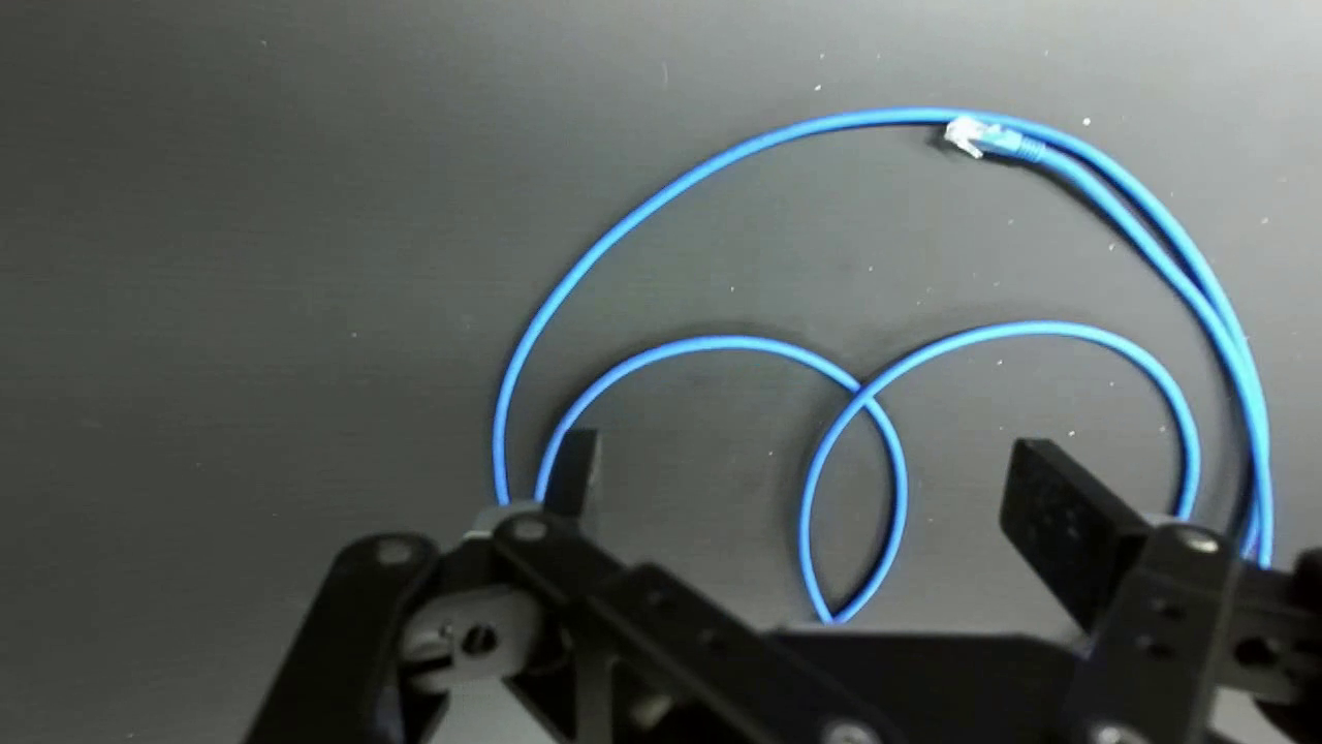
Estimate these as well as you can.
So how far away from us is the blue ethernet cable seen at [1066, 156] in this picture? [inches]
Approximately 13.4 in

